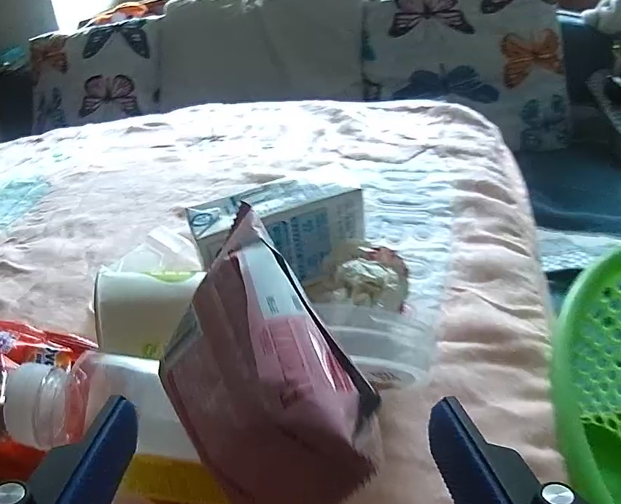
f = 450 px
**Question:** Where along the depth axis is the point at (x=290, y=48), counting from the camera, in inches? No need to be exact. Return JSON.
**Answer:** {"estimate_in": 43}

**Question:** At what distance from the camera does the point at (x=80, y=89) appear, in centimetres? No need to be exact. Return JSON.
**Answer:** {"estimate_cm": 119}

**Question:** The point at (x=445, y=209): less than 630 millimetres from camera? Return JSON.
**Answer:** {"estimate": true}

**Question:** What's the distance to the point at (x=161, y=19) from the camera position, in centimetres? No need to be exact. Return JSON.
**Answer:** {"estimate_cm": 116}

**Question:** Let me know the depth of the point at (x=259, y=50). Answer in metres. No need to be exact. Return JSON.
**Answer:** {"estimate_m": 1.12}

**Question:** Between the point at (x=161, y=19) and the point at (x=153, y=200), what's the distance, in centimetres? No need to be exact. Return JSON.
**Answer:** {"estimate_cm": 103}

